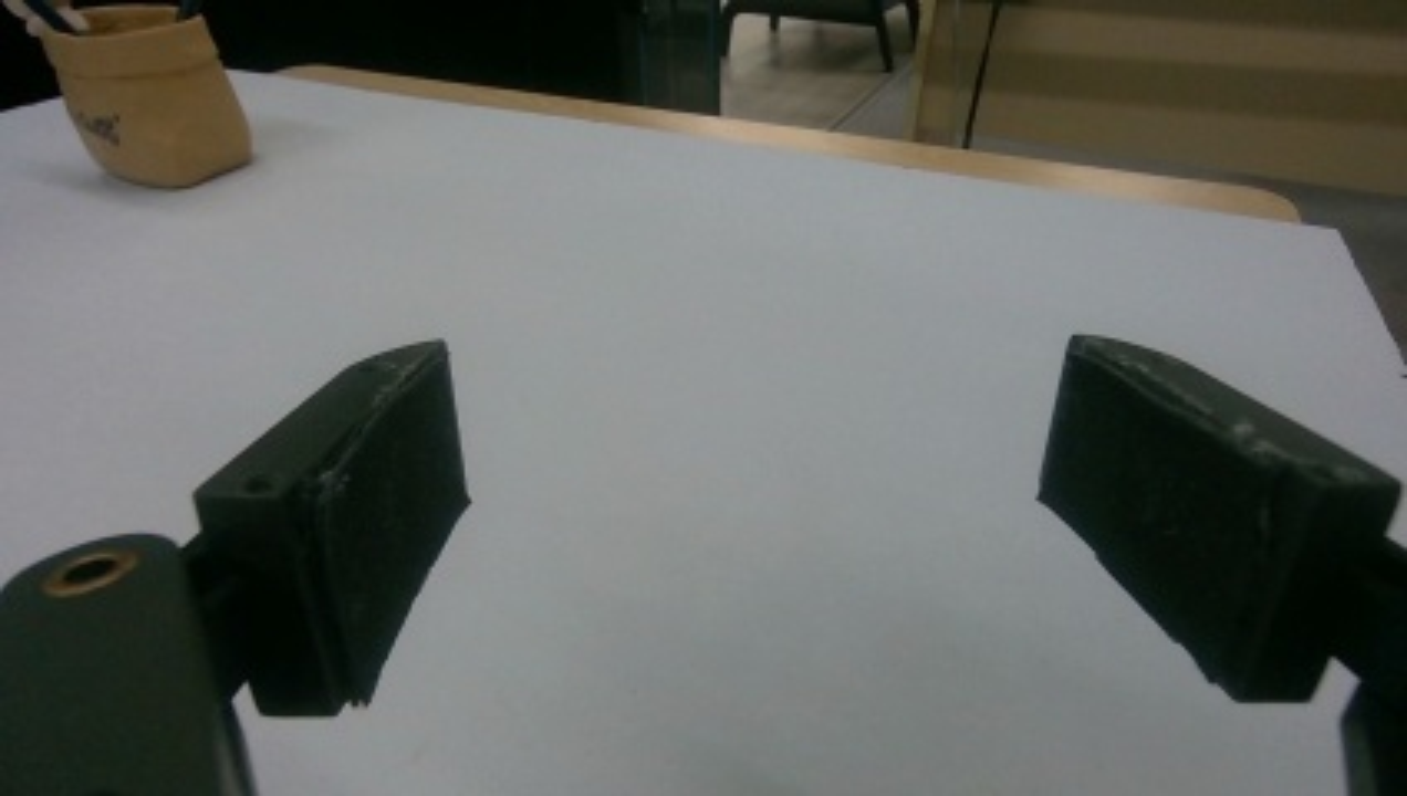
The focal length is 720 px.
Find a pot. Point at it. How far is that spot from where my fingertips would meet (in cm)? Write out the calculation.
Where the fingertips would meet: at (759, 439), depth ≈ 11.2 cm
Pot: at (147, 87), depth ≈ 36.0 cm
Forward = object depth − fingertip depth = 36.0 − 11.2 = 24.8 cm
Right of the fingertips ≈ -28.8 cm
Down from the fingertips ≈ -16.3 cm
Straight-line distance = √(forward² + right² + down²) = √(24.8² + (-28.8)² + (-16.3)²) = 41.4 cm
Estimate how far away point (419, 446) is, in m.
0.09
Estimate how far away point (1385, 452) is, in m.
0.21
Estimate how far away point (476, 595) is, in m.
0.18
